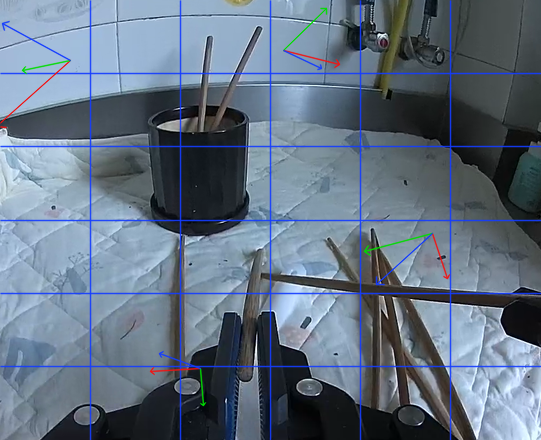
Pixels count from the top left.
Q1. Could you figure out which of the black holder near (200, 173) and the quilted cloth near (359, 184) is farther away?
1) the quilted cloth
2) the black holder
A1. 1

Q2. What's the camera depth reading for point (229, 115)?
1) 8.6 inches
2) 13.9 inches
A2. 2

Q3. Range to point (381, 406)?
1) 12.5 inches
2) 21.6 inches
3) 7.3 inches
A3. 3

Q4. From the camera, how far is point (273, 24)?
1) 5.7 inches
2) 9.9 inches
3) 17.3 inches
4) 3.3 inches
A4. 3

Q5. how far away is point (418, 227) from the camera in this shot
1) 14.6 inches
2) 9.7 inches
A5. 1

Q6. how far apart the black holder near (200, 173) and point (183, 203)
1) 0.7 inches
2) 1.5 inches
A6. 2

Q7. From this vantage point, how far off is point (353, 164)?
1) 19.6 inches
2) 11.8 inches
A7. 1

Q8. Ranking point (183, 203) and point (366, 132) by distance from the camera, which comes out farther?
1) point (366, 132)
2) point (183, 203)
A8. 1

